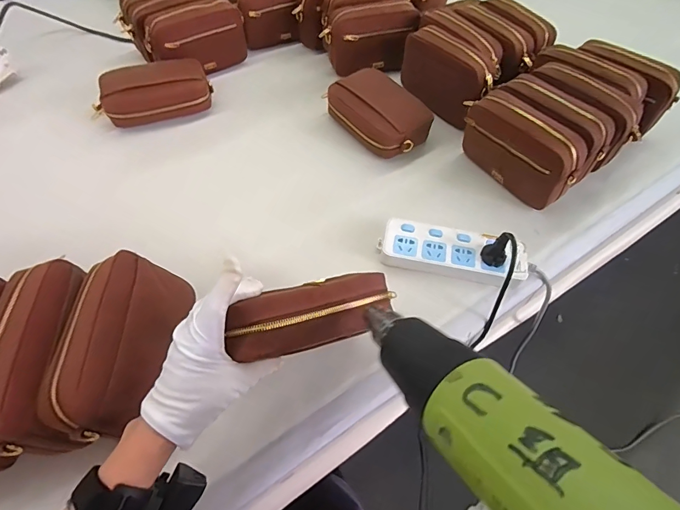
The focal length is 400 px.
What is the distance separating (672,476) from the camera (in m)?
1.213

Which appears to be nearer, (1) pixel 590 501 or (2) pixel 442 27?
(1) pixel 590 501

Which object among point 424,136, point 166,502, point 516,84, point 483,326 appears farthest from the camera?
point 424,136

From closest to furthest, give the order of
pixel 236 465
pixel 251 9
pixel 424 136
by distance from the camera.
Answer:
pixel 236 465, pixel 424 136, pixel 251 9

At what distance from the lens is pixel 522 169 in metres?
0.612

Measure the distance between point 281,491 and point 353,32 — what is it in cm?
79.0

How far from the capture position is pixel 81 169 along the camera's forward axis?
721 millimetres

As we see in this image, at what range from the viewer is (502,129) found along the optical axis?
0.612 metres

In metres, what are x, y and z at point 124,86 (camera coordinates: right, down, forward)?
(-0.396, -0.309, 0.741)

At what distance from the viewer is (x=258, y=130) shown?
75.2 centimetres

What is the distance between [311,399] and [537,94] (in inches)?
22.29

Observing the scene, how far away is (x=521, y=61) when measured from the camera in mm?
741

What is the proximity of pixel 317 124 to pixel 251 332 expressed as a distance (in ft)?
1.698

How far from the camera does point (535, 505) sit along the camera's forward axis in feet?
0.655

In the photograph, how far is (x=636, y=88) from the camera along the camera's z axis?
63.7 centimetres

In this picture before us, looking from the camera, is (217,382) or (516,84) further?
(516,84)

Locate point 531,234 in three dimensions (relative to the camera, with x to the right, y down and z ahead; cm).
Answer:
(29.7, -3.1, 62.7)

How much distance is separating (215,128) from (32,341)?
495 mm

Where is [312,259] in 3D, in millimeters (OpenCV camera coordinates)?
(-40, 6, 600)

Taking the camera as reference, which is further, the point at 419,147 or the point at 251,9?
the point at 251,9

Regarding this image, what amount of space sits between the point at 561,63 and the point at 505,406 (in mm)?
671

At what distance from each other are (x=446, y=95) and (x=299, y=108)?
11.02 inches

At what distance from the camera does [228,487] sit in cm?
43.0
